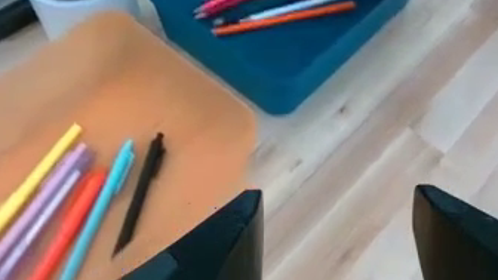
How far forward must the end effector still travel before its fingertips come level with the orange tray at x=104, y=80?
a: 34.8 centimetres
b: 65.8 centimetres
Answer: a
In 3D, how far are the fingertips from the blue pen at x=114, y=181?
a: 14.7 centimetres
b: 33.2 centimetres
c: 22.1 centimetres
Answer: b
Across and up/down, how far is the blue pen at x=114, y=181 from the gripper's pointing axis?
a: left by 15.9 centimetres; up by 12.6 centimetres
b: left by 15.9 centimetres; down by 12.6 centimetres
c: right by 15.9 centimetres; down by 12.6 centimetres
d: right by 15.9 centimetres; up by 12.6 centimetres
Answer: b
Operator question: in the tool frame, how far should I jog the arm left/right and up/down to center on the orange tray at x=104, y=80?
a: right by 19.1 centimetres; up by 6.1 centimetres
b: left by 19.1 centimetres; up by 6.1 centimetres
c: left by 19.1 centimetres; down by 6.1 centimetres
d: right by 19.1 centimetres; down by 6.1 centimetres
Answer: c
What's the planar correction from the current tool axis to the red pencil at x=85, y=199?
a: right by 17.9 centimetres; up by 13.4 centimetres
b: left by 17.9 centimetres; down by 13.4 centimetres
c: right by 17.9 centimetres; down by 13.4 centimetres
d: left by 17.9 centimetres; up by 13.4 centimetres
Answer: b
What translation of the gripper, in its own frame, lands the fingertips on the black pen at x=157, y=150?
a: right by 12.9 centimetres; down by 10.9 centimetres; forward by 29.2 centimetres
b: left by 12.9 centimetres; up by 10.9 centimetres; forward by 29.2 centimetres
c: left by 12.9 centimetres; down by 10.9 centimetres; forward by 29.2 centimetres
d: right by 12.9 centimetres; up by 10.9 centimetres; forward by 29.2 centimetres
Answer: c
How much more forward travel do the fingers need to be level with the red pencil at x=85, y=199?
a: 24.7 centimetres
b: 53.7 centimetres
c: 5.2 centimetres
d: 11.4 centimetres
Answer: a
